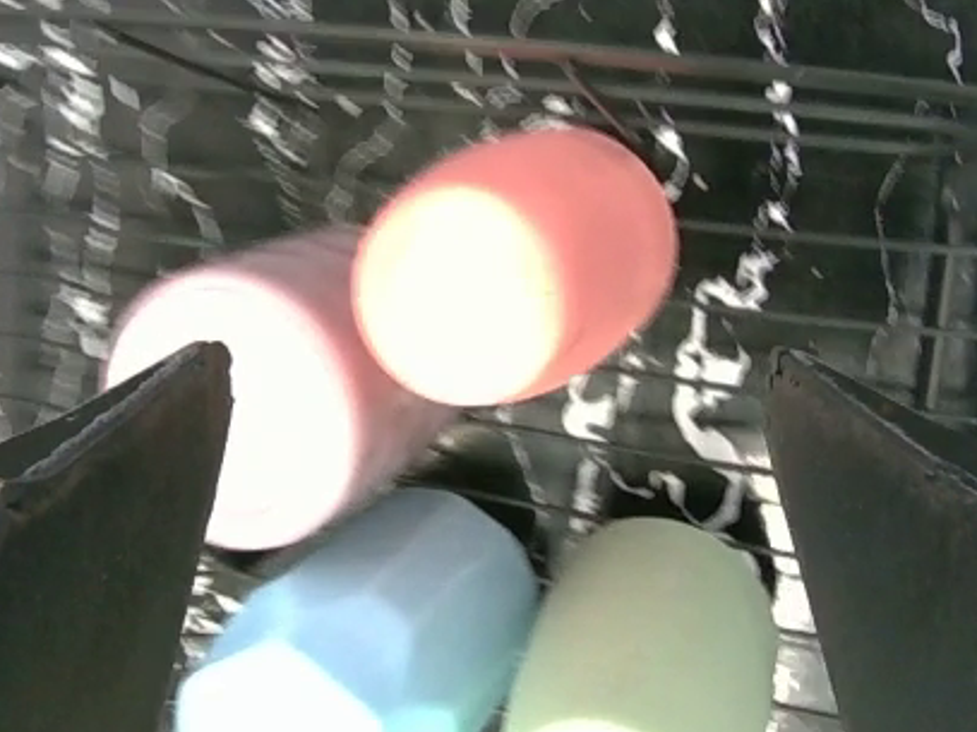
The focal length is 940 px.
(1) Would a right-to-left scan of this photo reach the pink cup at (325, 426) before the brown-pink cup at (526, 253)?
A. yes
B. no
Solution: B
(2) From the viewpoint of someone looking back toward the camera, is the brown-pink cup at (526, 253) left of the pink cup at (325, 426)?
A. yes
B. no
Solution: A
